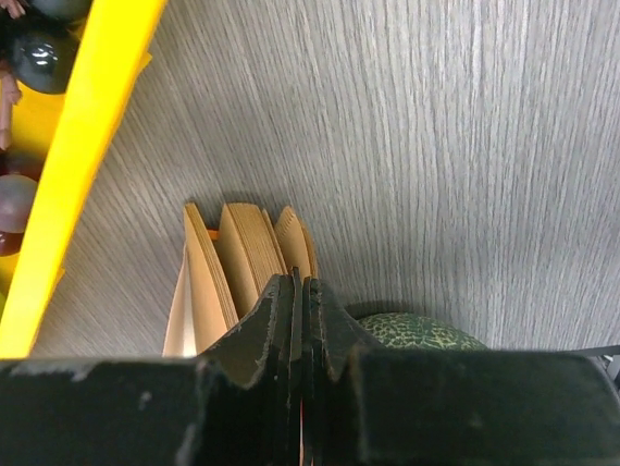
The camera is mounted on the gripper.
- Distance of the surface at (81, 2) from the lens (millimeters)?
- The depth is 103mm.
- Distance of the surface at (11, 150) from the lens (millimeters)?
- The depth is 163mm.
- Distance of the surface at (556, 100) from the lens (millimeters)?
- The depth is 166mm.
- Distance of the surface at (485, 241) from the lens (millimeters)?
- The depth is 215mm.
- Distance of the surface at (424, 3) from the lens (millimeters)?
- The depth is 144mm.
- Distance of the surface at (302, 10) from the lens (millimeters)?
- The depth is 145mm.
